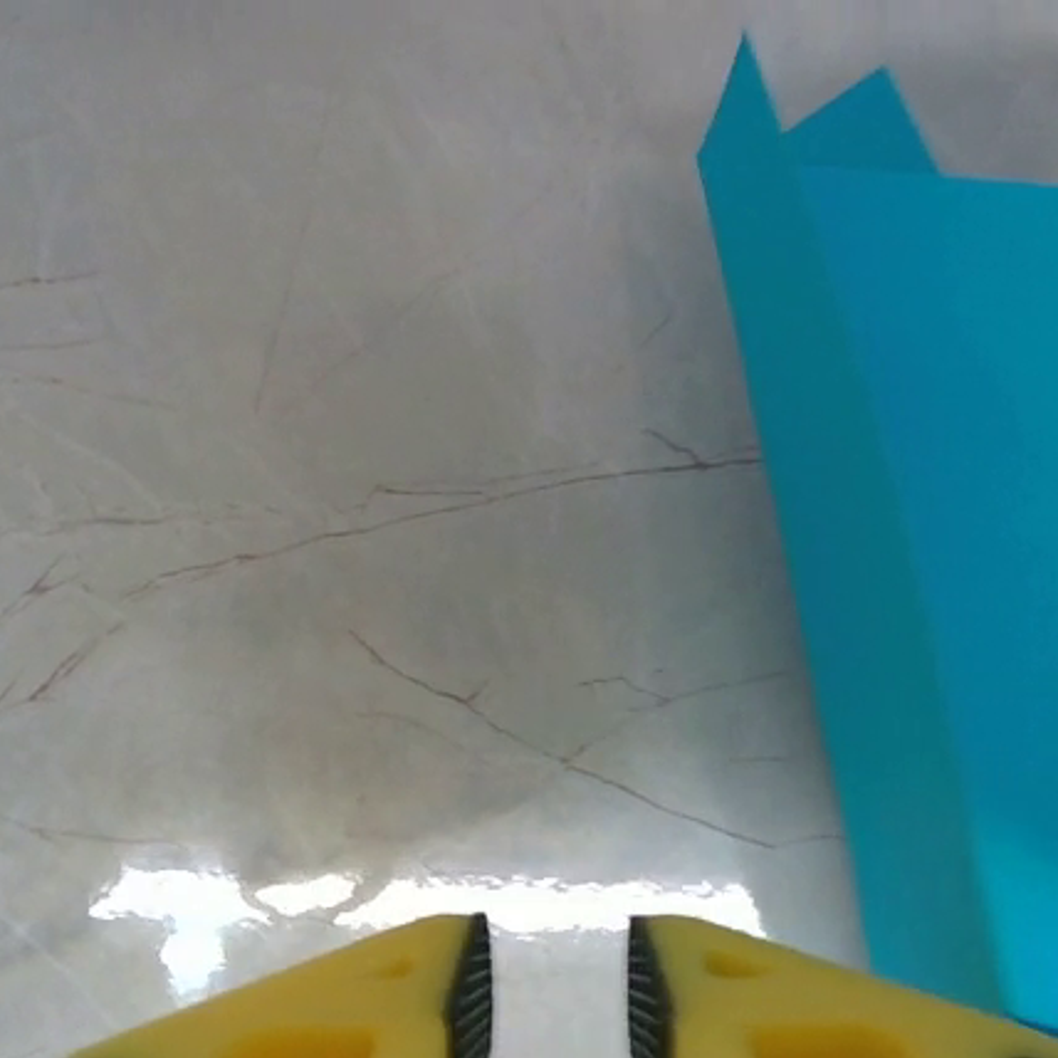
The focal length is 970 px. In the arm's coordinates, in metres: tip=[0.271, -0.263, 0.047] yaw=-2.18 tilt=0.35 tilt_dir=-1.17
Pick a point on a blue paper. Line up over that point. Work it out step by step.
Blue paper: pixel (1054, 414)
Going straight down, the gripper lands at: (510, 839)
Offset right in the image ~ 0.062 m
Offset up in the image ~ 0.053 m
Image right, in the arm's axes = (cos(yaw), sin(yaw)) = (cos(-2.18), sin(-2.18)) = (-0.572, -0.820)
Image up, in the arm's axes = (-sin(yaw), cos(yaw)) = (0.820, -0.572)
Move = offset right * image right + offset up * image up = 0.062 * (-0.572, -0.820) + 0.053 * (0.820, -0.572) = (0.008, -0.081) m
New position = tip + move = (0.271, -0.263) + (0.008, -0.081) = (0.279, -0.344) m
Distance to move = sqrt(0.008**2 + (-0.081)**2) = 0.081 m
Already lined up (within 0.02 m)? 0.081 >= 0.02, so no
